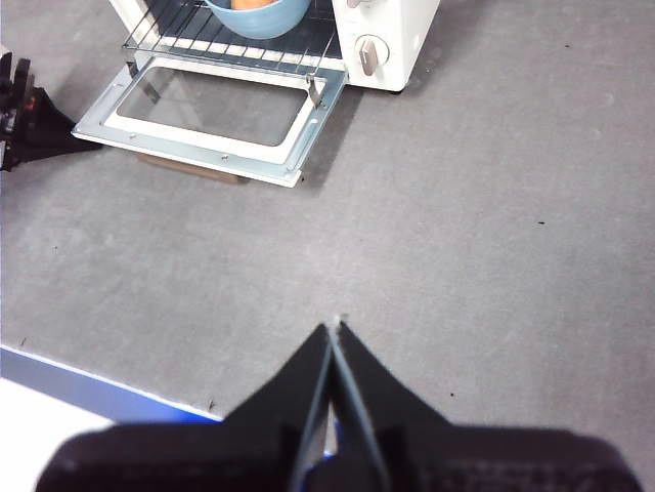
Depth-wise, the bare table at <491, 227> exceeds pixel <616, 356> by 2.8 inches.
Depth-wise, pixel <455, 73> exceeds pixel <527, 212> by 3.9 inches.
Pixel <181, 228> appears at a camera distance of 19.8 inches.
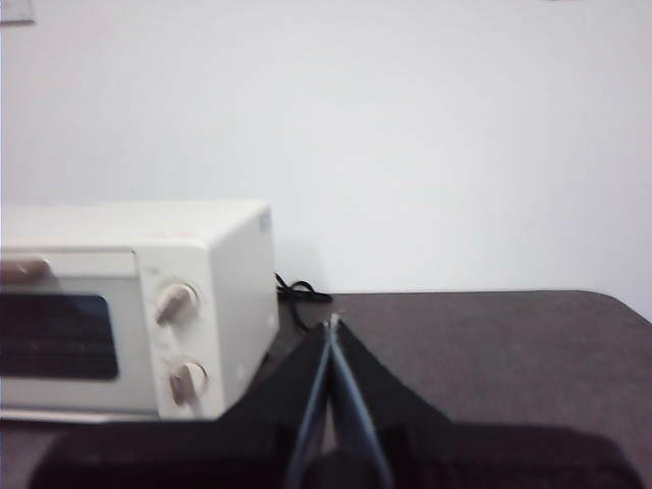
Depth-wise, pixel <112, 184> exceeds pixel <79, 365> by 13.9 inches.
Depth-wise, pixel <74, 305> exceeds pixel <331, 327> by 11.1 inches.
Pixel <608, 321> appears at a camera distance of 26.3 inches.
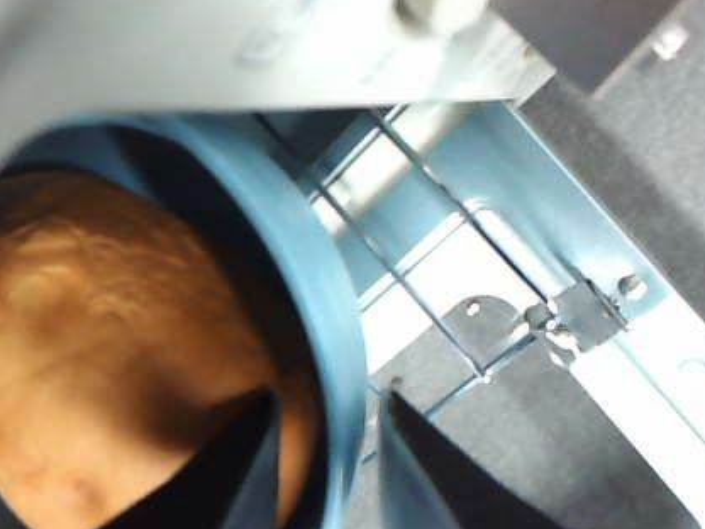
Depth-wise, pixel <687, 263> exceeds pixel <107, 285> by 3.9 inches.
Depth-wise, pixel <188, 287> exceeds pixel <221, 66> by 2.6 inches.
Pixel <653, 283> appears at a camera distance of 7.2 inches.
